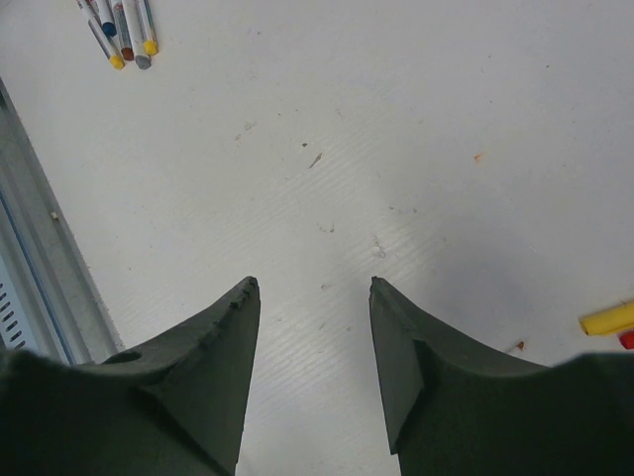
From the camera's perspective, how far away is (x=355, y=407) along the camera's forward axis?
0.28m

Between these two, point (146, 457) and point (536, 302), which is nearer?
point (146, 457)

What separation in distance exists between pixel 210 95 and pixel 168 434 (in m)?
0.32

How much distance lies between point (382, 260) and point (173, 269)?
0.18 meters

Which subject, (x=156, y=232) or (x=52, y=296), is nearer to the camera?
(x=156, y=232)

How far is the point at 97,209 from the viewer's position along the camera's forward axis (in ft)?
1.18

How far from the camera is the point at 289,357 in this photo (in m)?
0.30

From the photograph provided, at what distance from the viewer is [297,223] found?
30.3 cm

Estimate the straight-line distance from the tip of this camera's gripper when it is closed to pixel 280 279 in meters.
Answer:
0.16

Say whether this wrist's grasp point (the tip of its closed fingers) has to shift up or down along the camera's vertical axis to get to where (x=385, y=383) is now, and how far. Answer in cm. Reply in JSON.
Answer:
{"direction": "down", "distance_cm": 2.6}

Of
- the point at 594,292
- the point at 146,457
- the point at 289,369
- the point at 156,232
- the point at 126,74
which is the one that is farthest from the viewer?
the point at 126,74

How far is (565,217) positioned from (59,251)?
1.417ft

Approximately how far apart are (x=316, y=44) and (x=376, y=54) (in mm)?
51

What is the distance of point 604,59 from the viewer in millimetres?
252

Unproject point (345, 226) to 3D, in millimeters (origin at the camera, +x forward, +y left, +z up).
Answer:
(292, -20, 11)

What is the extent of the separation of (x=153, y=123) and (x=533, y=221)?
32.3 cm

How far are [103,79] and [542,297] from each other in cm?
42.2

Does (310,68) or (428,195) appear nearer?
(428,195)

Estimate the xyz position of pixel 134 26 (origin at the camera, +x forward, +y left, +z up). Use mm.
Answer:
(353, 170, 198)

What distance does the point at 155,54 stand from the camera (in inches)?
13.98

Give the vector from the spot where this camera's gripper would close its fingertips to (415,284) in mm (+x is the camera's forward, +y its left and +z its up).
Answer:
(125, -70, -13)

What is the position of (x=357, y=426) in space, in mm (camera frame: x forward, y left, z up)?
(278, -28, -135)

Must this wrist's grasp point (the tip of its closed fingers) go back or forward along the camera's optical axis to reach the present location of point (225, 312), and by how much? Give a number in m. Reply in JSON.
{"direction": "back", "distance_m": 0.045}

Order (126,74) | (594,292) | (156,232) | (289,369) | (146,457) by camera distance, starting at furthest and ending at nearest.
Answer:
(126,74) → (156,232) → (289,369) → (594,292) → (146,457)

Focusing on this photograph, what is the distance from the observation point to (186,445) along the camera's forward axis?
0.230 feet

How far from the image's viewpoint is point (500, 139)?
26.6 centimetres

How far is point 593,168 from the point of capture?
0.815ft
